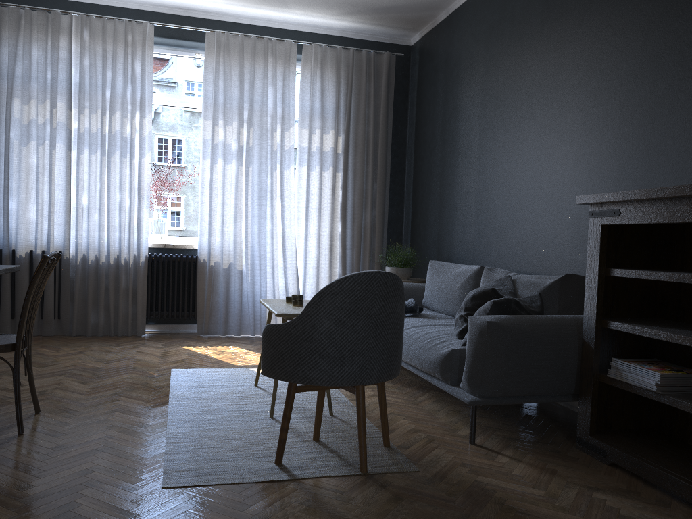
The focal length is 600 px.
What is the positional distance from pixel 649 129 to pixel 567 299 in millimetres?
930

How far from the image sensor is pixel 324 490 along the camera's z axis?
220cm

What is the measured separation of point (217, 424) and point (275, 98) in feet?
11.6

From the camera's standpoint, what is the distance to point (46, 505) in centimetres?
200

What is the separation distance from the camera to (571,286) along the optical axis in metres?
3.13

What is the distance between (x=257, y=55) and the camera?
556cm

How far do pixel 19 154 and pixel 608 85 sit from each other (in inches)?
180

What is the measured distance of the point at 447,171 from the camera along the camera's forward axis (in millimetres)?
5212

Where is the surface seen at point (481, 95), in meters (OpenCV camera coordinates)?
(1.05, -1.35, 4.65)

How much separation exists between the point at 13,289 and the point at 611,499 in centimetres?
486

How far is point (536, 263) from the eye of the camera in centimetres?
388

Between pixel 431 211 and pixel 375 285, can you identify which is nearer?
pixel 375 285

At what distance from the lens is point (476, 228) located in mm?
4672

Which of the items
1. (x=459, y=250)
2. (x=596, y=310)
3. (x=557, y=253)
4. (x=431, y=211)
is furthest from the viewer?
(x=431, y=211)

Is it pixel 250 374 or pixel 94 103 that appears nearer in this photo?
pixel 250 374

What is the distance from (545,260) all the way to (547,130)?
0.83 metres

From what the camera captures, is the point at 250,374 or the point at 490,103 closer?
the point at 250,374

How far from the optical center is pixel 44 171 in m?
5.18

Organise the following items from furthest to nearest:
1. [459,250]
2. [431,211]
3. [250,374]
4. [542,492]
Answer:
[431,211]
[459,250]
[250,374]
[542,492]

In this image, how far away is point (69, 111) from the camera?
514 cm

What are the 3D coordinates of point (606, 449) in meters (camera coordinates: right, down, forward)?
(1.12, 0.78, 2.59)

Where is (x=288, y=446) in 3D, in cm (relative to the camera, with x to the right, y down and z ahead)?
(-25, 79, 265)

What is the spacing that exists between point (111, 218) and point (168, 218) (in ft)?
2.11
